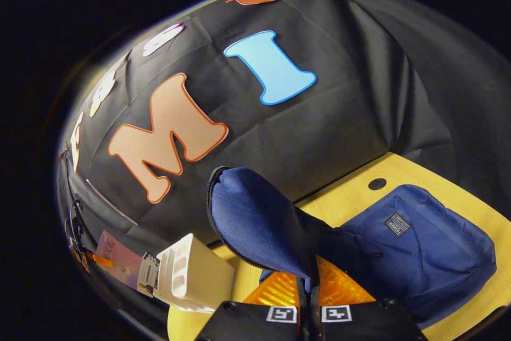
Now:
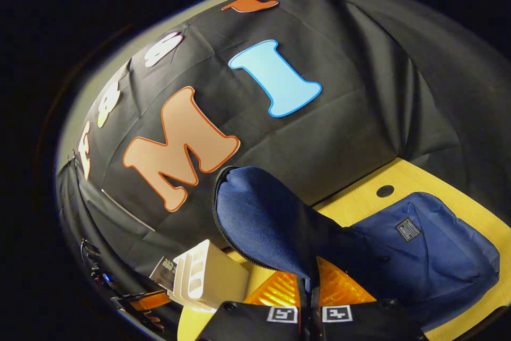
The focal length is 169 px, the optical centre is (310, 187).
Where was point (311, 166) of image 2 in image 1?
[301, 157]
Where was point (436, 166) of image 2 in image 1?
[428, 161]
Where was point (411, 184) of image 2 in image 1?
[403, 177]
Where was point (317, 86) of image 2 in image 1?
[311, 76]
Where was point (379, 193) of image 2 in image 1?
[371, 185]
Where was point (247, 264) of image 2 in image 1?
[234, 261]
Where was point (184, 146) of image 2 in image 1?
[170, 133]
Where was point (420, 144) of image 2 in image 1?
[412, 139]
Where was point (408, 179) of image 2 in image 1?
[400, 173]
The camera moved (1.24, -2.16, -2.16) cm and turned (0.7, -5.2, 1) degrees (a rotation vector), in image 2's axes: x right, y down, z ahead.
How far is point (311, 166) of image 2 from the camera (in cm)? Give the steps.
Same point in image 1: (301, 157)
Lens distortion: too large to triangulate
Depth: about 50.0 cm
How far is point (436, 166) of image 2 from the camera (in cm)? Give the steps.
Same point in image 1: (428, 161)
Lens distortion: too large to triangulate
Depth: about 46.6 cm
